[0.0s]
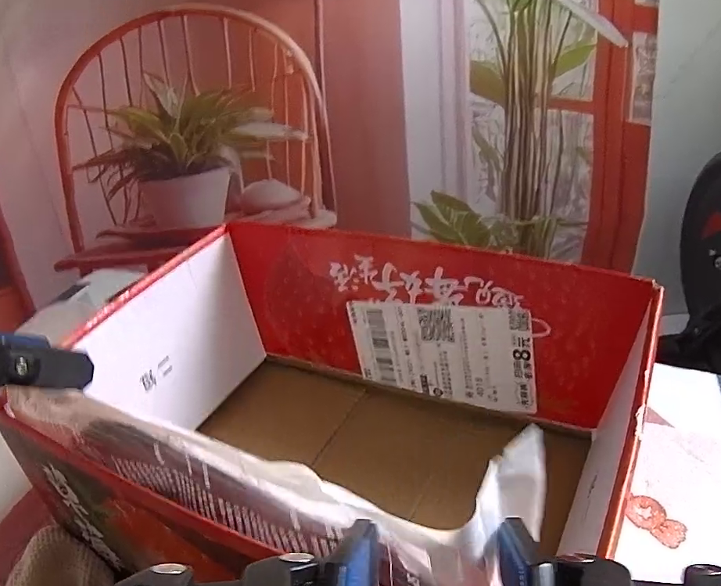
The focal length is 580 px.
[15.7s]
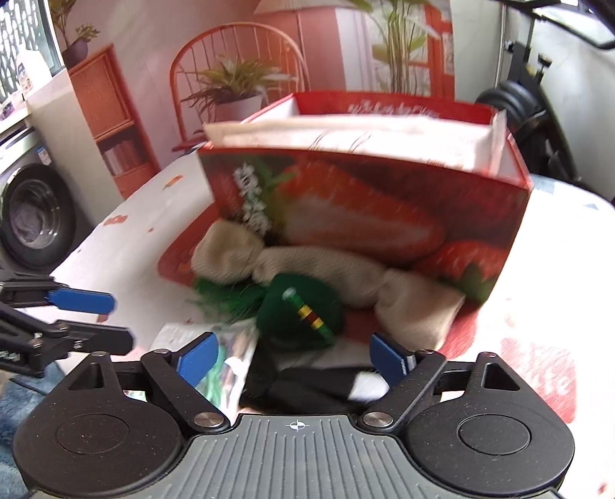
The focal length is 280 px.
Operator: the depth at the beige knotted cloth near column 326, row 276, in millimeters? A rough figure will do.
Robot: 258
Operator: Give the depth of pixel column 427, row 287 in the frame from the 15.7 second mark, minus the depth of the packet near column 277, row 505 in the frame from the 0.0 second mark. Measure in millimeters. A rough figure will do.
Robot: 68
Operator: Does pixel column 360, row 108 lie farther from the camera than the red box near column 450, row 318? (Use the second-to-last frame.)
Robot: Yes.
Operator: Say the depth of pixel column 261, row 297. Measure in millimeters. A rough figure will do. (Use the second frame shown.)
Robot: 269
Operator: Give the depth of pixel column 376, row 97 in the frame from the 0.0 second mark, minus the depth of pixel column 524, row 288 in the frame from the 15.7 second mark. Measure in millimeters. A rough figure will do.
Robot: 577
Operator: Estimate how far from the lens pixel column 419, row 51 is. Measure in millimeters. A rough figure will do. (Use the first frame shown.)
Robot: 772
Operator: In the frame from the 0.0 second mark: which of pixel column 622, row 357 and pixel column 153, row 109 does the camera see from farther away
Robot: pixel column 153, row 109
